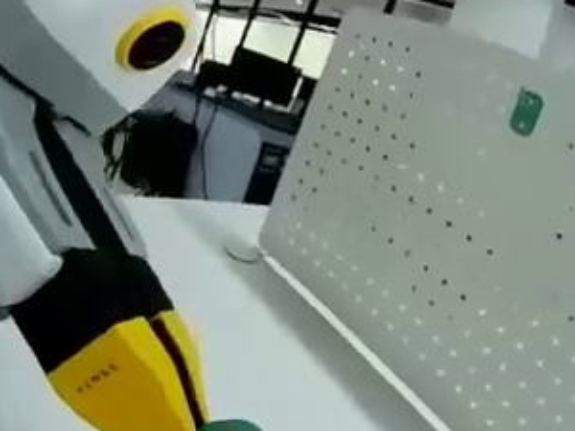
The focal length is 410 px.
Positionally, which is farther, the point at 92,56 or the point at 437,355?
the point at 437,355

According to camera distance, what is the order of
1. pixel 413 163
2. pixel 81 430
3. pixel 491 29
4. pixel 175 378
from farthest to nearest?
pixel 491 29 → pixel 413 163 → pixel 81 430 → pixel 175 378

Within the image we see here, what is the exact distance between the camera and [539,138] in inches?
12.63

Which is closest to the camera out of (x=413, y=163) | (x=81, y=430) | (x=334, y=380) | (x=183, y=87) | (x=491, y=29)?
(x=81, y=430)

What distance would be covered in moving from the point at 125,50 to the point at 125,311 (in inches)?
3.27

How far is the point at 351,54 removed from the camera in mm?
480

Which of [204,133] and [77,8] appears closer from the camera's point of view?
[77,8]

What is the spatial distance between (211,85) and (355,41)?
103.45 inches

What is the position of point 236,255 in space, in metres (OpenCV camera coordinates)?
(-0.069, 0.055, 0.550)

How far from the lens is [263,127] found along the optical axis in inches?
89.57

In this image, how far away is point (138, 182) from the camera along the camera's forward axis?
2674mm

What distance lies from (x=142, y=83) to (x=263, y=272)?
42.0cm

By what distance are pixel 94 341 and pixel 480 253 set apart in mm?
360

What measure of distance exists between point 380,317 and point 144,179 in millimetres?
2485

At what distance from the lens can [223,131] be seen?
2.443 meters

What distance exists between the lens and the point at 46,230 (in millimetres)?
82

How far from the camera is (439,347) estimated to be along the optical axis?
0.379m

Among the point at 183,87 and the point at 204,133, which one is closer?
the point at 204,133

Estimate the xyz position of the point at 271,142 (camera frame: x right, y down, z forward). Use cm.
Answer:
(-8.4, -41.0, 225.5)

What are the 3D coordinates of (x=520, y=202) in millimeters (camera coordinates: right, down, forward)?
(216, -22, 333)

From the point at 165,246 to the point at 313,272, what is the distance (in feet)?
0.627

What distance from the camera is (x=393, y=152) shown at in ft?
1.435

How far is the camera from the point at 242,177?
230.8cm
